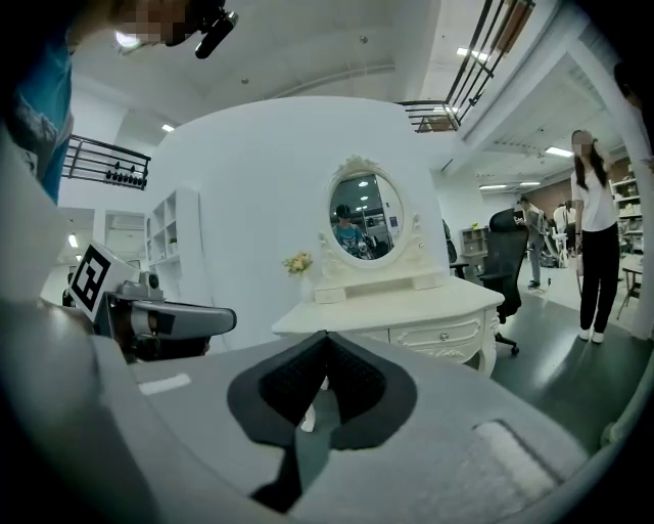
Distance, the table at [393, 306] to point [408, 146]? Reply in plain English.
The table at [393, 306] and point [408, 146] sit about 95.9 centimeters from each other.

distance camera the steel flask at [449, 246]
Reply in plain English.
I don't see the steel flask anywhere in the frame.

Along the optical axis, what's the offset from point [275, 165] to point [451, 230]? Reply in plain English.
The distance from the camera to point [451, 230] minus the distance to point [275, 165] comes out to 187.9 centimeters.

